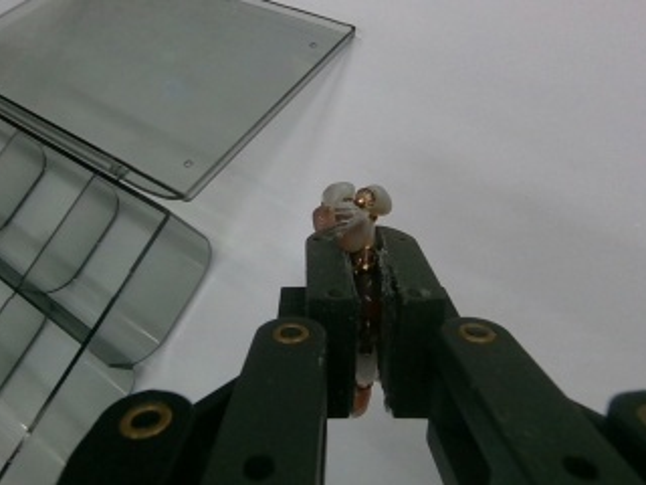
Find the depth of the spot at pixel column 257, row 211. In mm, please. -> ~201 mm
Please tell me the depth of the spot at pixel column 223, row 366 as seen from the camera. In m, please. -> ~0.183 m
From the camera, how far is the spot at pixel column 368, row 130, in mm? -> ~199 mm
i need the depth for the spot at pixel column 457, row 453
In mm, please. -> ~63 mm
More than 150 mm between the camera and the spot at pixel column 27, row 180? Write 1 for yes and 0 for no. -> 1
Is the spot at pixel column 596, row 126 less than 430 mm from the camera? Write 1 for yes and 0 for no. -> 1
